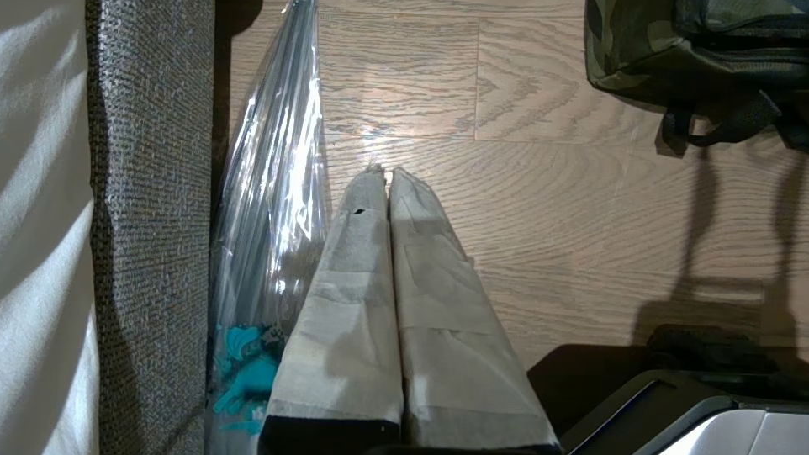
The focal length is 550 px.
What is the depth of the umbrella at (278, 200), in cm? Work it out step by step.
Actual size ≈ 10.8 cm
Endpoints: (223, 189), (326, 210)
Size in the image = √((326 − 223)² + (210 − 189)²) = 105 px
Depth = focal length × actual size / size in the image = 550 × 10.8 / 105 = 56.6 cm
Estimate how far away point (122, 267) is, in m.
0.293
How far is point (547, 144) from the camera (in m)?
0.584
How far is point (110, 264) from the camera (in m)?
0.285
